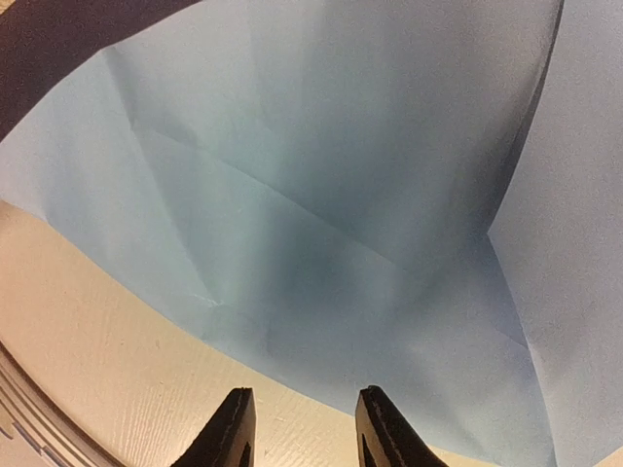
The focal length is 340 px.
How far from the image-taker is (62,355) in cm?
17.8

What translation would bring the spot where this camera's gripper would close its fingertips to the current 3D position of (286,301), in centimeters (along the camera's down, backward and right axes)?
(-2.5, -3.6, -0.9)

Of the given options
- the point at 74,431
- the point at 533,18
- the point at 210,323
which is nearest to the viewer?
the point at 533,18

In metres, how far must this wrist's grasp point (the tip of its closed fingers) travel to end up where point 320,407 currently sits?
0.049

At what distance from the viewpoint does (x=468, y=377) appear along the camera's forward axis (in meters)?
0.117

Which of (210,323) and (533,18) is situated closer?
(533,18)

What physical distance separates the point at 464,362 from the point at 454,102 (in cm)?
9.9

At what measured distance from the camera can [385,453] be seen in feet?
0.214

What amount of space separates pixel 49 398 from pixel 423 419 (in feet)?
0.906

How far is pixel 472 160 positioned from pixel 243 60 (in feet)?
0.309

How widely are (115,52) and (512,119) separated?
18.0 cm

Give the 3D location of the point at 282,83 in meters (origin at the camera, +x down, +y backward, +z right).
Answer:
(-0.057, -0.117, -0.008)

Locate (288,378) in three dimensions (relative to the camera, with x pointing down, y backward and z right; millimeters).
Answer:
(63, -136, -7)

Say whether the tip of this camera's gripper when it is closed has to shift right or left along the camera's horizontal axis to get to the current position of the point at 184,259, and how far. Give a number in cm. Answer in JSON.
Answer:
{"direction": "left", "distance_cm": 5.4}

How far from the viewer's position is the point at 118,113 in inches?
5.40

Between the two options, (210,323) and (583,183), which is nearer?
(583,183)

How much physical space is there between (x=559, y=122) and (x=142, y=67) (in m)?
0.177

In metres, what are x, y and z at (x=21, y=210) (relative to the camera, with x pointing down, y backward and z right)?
(-0.016, -0.168, -0.188)

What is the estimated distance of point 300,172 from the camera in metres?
0.121

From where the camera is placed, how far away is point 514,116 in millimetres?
99

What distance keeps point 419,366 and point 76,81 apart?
22.0cm

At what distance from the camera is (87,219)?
0.496 ft

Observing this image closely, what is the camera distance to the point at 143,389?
0.161 m

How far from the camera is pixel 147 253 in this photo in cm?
14.4

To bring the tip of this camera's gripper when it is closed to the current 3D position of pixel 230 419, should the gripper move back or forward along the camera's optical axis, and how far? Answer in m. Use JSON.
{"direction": "back", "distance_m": 0.021}

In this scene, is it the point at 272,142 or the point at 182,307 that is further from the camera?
the point at 182,307

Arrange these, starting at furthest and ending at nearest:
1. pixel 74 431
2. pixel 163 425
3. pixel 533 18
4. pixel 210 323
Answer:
pixel 74 431 → pixel 163 425 → pixel 210 323 → pixel 533 18
